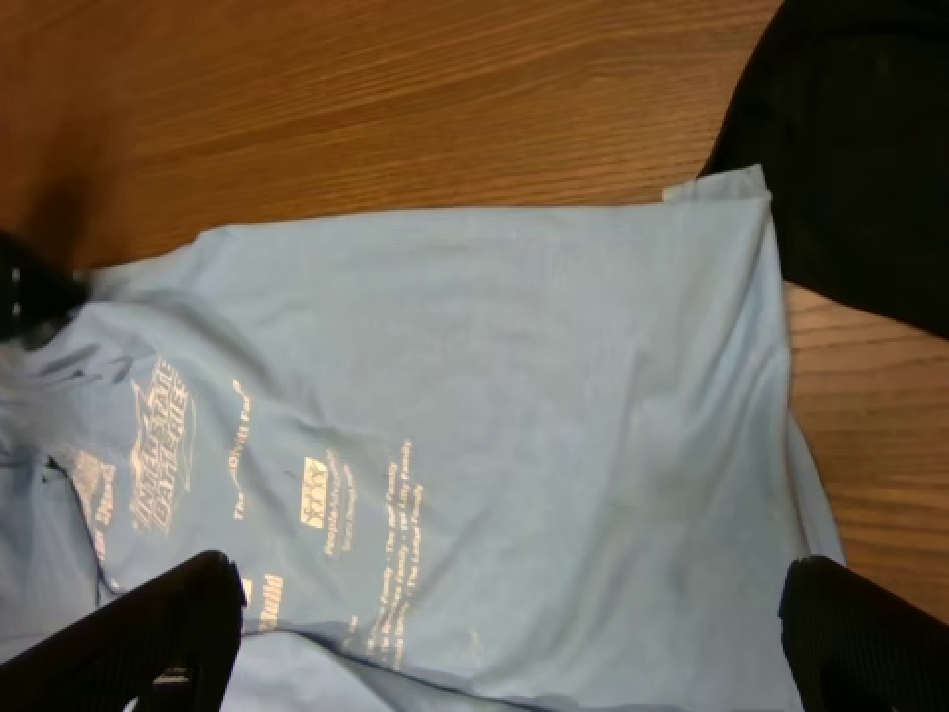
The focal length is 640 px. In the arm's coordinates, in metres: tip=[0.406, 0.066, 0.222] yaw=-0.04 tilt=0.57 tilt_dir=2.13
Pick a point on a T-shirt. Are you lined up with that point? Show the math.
T-shirt: pixel (439, 406)
Where the gripper would land: (675, 442)
Offset right in the image ~ -0.129 m
Offset up in the image ~ 0.015 m
Image right, in the arm's axes = (cos(yaw), sin(yaw)) = (cos(-0.04), sin(-0.04)) = (0.999, -0.040)
Image up, in the arm's axes = (-sin(yaw), cos(yaw)) = (0.040, 0.999)
Move = offset right * image right + offset up * image up = -0.129 * (0.999, -0.040) + 0.015 * (0.040, 0.999) = (-0.128, 0.020) m
Goal = tip + move = (0.406, 0.066) + (-0.128, 0.020) = (0.278, 0.086) m
Distance to move = sqrt((-0.128)**2 + 0.020**2) = 0.130 m
Lined up (within 0.02 m)? 0.130 >= 0.02, so no
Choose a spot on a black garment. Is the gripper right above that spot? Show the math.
Black garment: pixel (940, 117)
Where the gripper would land: (675, 442)
Offset right in the image ~ 0.108 m
Offset up in the image ~ 0.136 m
Image right, in the arm's axes = (cos(yaw), sin(yaw)) = (cos(-0.04), sin(-0.04)) = (0.999, -0.040)
Image up, in the arm's axes = (-sin(yaw), cos(yaw)) = (0.040, 0.999)
Move = offset right * image right + offset up * image up = 0.108 * (0.999, -0.040) + 0.136 * (0.040, 0.999) = (0.113, 0.132) m
Goal = tip + move = (0.406, 0.066) + (0.113, 0.132) = (0.519, 0.198) m
Distance to move = sqrt(0.113**2 + 0.132**2) = 0.174 m
Lined up (within 0.02 m)? 0.174 >= 0.02, so no
